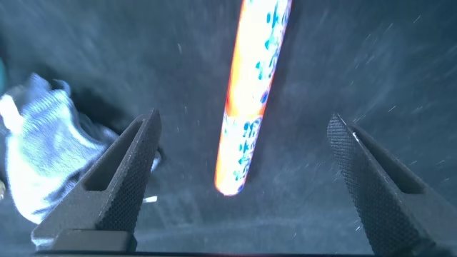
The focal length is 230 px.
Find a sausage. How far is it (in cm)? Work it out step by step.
Location: (254, 93)
Opposite edges: (227, 92), (267, 99)
Apparent span = sqrt((267 - 227)**2 + (99 - 92)**2) = 41 px
Physical span ~ 2.7 cm
Depth = focal length * physical span / apparent span = 230 * 2.7 / 41 = 15.1 cm
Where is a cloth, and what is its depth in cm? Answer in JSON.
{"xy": [43, 164], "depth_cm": 17.6}
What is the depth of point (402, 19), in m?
0.132
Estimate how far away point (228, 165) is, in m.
0.186
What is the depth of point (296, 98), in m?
0.170
